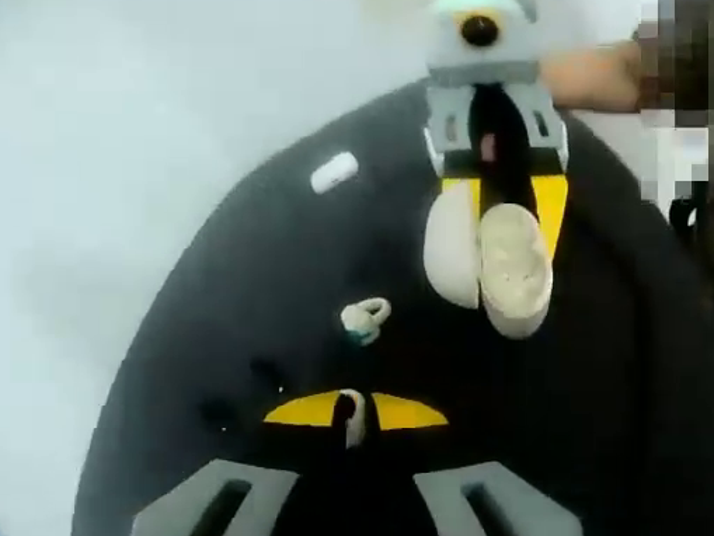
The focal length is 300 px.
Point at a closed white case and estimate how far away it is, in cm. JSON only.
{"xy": [334, 171], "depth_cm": 33.3}
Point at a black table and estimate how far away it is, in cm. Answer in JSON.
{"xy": [248, 277], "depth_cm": 29.9}
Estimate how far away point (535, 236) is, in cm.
10.9
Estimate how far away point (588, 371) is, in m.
0.085
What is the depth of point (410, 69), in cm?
52.5
